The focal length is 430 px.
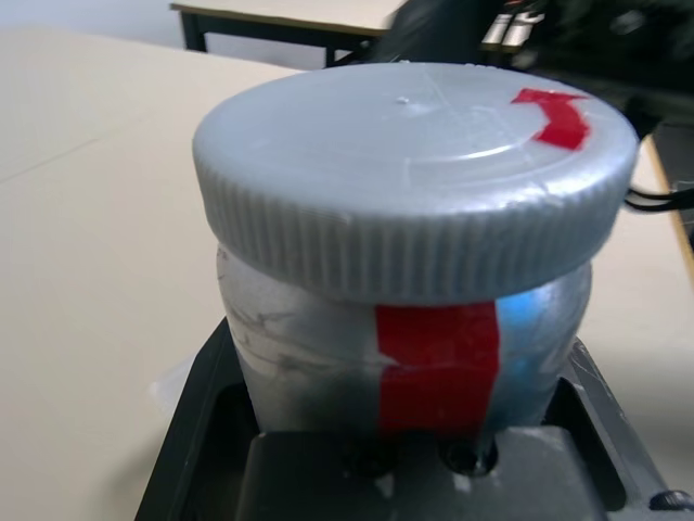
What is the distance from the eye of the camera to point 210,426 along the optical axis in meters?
0.075

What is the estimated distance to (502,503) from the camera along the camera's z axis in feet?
0.176

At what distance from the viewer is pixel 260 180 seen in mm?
53

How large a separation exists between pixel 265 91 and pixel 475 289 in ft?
0.177

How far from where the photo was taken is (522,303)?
0.059m

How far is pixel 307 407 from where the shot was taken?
0.067m

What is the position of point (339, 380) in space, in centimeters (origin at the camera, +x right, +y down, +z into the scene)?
(-0.2, 1.7, 6.2)

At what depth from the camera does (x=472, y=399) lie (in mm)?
63

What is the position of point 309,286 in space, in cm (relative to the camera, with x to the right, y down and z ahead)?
(-0.6, 0.3, 5.7)

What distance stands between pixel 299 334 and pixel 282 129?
1.22 inches

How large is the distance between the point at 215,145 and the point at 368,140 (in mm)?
22

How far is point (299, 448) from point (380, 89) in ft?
0.205

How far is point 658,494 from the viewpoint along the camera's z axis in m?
0.062

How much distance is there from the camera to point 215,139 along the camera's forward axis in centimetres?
6.2

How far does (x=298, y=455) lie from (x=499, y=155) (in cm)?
5.0

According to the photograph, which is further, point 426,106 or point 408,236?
point 426,106

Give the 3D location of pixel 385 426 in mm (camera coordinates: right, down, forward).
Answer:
(5, 24, 64)

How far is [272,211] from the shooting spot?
52mm

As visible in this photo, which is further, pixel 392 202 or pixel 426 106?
pixel 426 106
